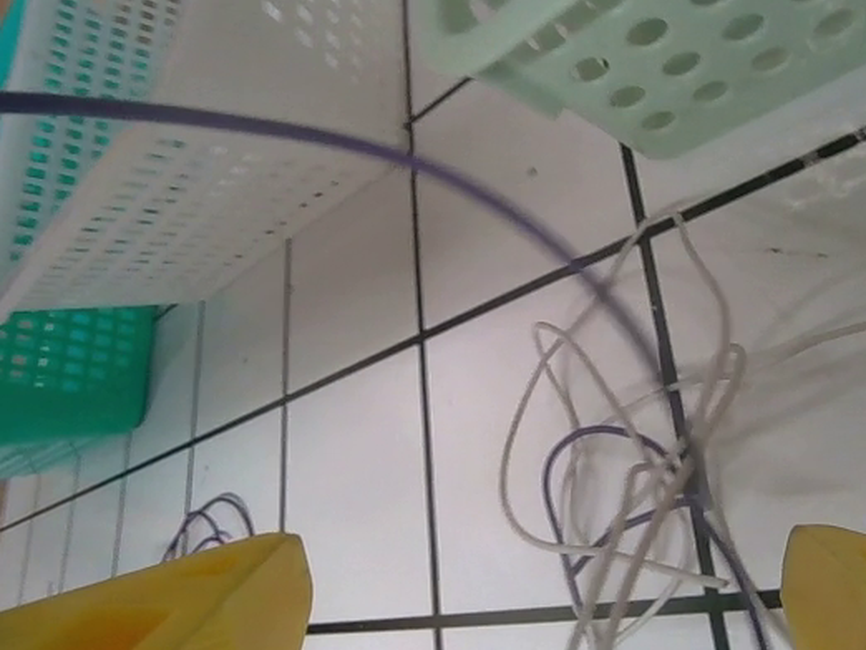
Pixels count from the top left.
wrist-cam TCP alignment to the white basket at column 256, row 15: left by 8.9cm, up by 6.7cm
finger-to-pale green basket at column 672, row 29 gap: 10.8cm
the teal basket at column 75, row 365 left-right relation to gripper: left
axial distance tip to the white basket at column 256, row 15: 15.8cm
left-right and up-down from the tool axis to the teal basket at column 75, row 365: left by 27.3cm, down by 12.3cm
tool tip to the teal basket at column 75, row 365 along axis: 26.5cm
